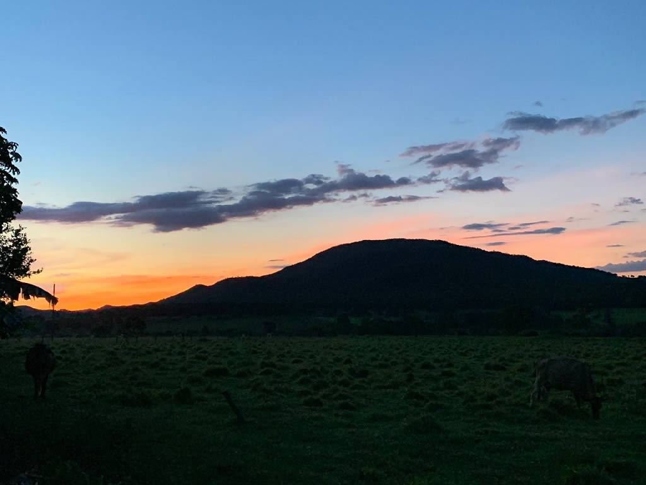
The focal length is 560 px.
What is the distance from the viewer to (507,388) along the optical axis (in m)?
21.4

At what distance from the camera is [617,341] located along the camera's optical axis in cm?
5628

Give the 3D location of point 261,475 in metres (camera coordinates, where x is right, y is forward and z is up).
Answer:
(-1.20, 10.92, -4.55)

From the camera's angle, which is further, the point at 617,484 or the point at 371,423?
the point at 371,423

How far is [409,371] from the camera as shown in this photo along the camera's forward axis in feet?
91.4

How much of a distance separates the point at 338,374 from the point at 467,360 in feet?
40.4

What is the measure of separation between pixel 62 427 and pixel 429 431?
29.3ft

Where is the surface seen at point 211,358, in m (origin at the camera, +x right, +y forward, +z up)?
(-6.74, 33.78, -7.01)

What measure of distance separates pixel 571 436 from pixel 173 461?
976 cm

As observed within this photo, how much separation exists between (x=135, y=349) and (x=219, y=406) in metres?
26.2

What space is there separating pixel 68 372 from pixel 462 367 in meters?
19.4

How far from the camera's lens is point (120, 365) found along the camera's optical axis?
2933 centimetres

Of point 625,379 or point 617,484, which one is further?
point 625,379

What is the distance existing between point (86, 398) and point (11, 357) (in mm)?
17395

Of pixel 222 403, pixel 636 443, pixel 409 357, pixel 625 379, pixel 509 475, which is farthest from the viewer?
pixel 409 357

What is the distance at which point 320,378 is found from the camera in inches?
952

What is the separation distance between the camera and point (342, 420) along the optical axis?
16.0m

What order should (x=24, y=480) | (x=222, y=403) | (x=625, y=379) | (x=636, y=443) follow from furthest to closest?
(x=625, y=379)
(x=222, y=403)
(x=636, y=443)
(x=24, y=480)

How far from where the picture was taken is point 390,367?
3036cm

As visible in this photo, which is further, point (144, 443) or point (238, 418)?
point (238, 418)

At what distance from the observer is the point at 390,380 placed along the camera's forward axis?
24125 millimetres

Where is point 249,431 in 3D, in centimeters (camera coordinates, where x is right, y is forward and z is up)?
(-194, 1476, -498)

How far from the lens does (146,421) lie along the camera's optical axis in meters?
15.0
